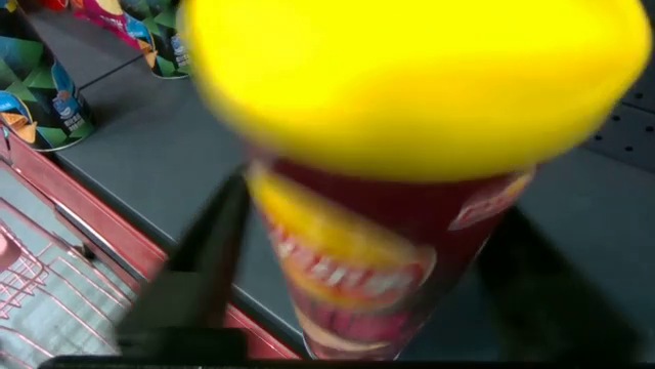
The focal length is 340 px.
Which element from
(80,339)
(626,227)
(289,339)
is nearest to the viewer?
(289,339)

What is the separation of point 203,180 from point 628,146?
15.07 inches

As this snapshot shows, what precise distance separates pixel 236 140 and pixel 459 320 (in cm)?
24.6

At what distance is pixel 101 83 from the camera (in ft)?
1.29

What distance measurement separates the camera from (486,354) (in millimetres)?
209

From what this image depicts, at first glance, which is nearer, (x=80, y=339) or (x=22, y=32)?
(x=22, y=32)

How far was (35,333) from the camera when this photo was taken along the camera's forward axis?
1.11 meters

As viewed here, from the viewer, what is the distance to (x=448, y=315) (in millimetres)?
223

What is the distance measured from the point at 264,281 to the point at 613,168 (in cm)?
32.9

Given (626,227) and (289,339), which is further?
(626,227)

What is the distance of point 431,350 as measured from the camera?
21.1cm

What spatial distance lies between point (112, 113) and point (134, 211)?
0.15m

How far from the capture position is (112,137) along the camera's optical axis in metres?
0.34

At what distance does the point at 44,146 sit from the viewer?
0.32 m

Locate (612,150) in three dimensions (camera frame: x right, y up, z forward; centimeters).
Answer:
(26.4, 3.3, 31.3)

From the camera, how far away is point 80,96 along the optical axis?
0.33 metres

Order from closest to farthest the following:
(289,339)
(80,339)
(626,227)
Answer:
(289,339) → (626,227) → (80,339)

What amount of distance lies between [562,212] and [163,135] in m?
0.37

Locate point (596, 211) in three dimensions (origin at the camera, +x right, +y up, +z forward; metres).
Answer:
(0.223, -0.022, 0.281)

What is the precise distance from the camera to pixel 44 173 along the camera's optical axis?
32.2 centimetres

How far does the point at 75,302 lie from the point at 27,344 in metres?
0.17

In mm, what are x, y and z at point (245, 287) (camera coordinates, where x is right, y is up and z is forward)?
(-57, -70, 232)

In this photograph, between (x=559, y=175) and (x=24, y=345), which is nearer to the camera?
(x=559, y=175)
